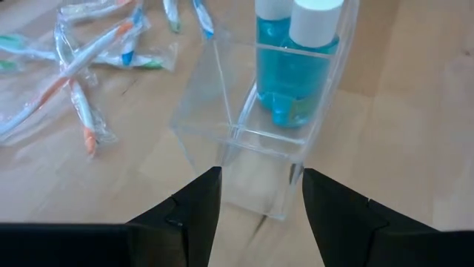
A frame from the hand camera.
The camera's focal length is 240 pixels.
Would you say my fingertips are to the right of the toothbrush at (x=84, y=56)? yep
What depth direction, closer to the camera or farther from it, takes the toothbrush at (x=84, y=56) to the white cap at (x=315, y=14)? closer
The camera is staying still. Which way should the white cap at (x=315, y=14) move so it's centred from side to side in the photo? left
